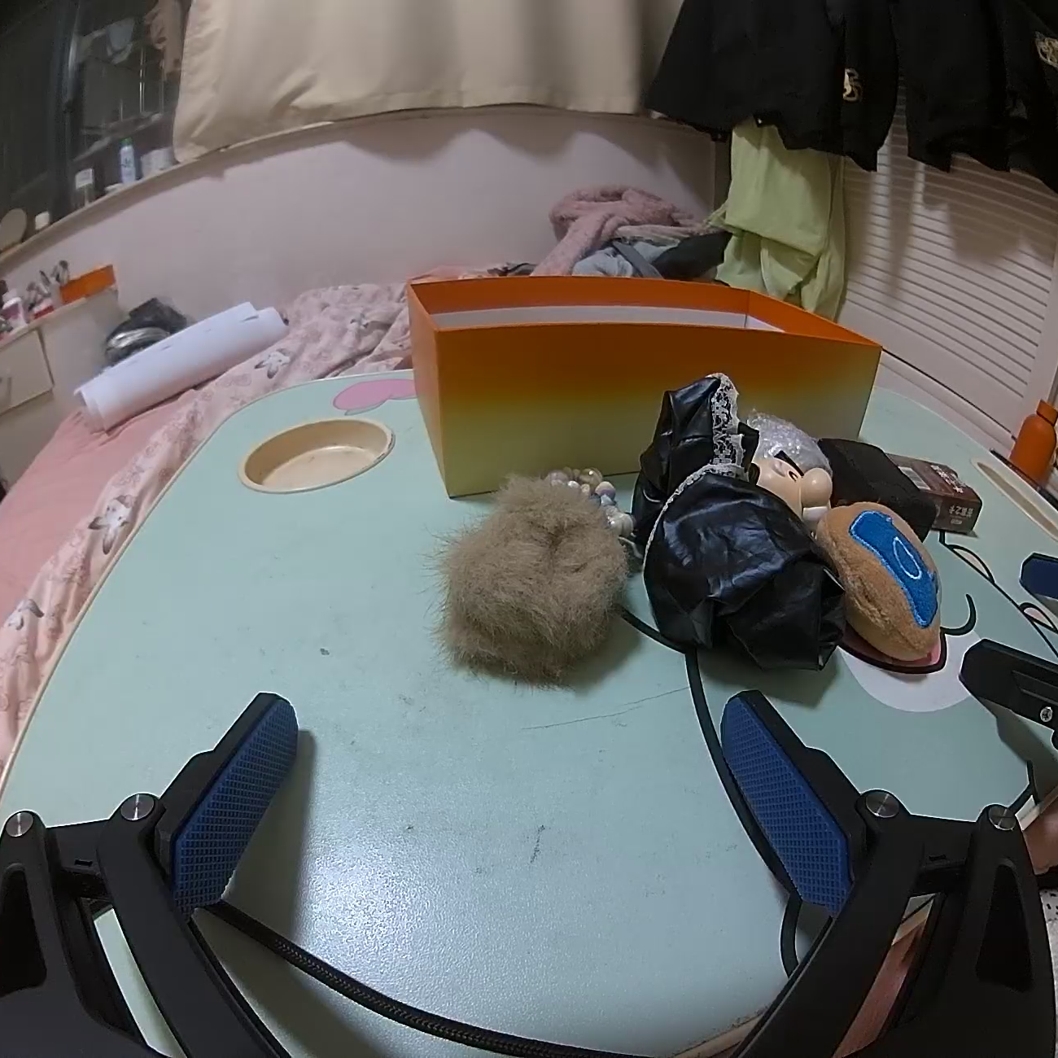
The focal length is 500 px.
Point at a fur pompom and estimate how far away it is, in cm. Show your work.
Position in the image: (535, 578)
Endpoints: (444, 556), (616, 604)
Apparent size = √((616 − 444)² + (604 − 556)²) = 179 px
Actual size ≈ 4.4 cm
Depth = focal length × actual size ÷ apparent size = 500 × 4.4 ÷ 179 = 12.3 cm
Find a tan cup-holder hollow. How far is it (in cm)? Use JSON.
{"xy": [317, 453], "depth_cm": 25.5}
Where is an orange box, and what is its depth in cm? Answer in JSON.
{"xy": [535, 373], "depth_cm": 16.8}
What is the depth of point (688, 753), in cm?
10.7
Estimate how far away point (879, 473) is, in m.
0.16
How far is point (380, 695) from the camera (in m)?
0.12
